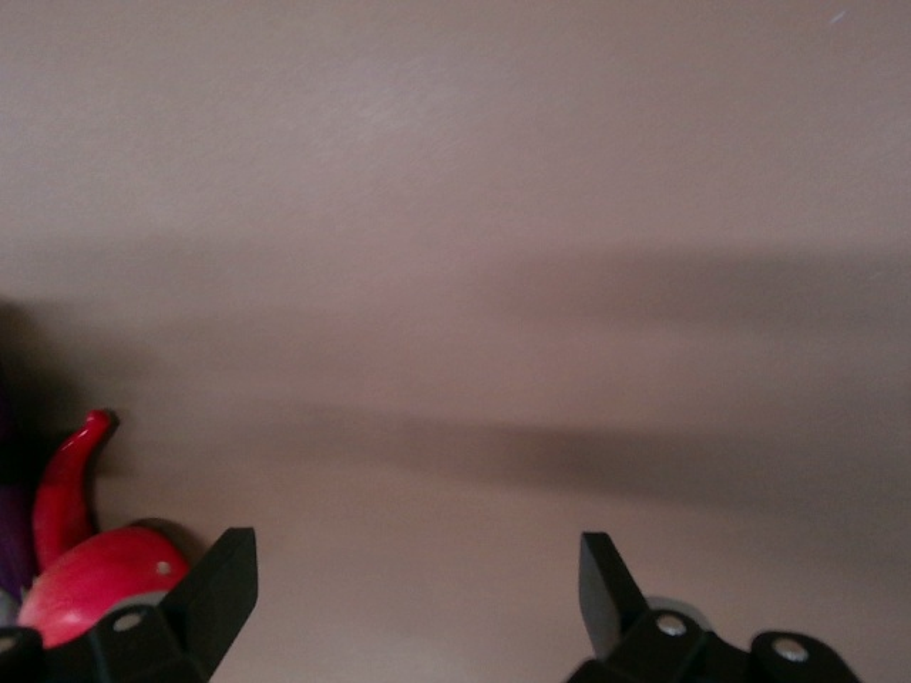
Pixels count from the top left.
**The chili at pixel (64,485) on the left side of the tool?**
yes

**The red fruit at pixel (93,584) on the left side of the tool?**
yes

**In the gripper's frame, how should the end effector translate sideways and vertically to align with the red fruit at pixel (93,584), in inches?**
You'd move 6.8 inches to the left and 3.0 inches down.

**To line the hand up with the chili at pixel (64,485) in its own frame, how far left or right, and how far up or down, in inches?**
The in-plane displacement from the gripper axis to the chili at pixel (64,485) amounts to 8.6 inches to the left and 1.6 inches down.

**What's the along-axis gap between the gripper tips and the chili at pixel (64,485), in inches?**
Estimated 6.0 inches.

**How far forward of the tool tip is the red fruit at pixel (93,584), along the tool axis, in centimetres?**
10.7 centimetres from the fingertips.

